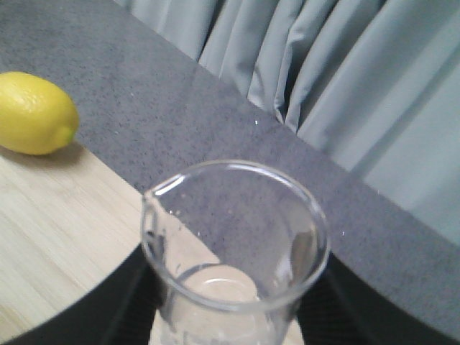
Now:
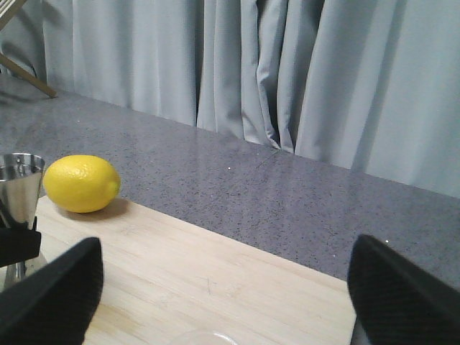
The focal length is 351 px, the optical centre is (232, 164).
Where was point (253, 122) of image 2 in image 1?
[264, 83]
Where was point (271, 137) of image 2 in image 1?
[278, 108]
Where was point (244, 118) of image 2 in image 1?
[256, 74]
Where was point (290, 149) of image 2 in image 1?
[294, 128]
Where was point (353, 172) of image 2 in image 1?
[352, 177]
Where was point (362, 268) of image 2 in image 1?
on the gripper
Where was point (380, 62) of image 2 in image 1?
[435, 66]
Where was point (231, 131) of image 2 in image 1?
[235, 83]
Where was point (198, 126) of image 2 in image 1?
[200, 63]
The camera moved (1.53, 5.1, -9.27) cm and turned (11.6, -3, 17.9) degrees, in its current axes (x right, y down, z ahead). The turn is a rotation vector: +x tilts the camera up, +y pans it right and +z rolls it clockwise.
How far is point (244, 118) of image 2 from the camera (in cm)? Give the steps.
Same point in image 1: (256, 74)
Lens distortion: small
With the camera's turn undone = (256, 74) rotated by (-11.6, 3, -17.9) degrees = (256, 140)
Disparity in y = 140 − 118 = 22 px
Pixels from centre = 140 − 164 = -24 px
Depth = (focal length × move down − pixels from centre × move ahead) / disparity = (351 × 5.1 − (-24) × (-9.27)) / 22 = (1790.1 − 222.48) / 22 = 1567.62 / 22 = 71.3 cm
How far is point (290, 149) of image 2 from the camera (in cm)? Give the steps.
Same point in image 1: (294, 128)
Lens distortion: small
With the camera's turn undone = (294, 128) rotated by (-11.6, 3, -17.9) degrees = (309, 178)
Disparity in y = 178 − 149 = 29 px
Pixels from centre = 178 − 164 = 14 px
Depth = (focal length × move down − pixels from centre × move ahead) / disparity = (351 × 5.1 − 14 × (-9.27)) / 29 = (1790.1 − (-129.78)) / 29 = 1919.88 / 29 = 66.2 cm
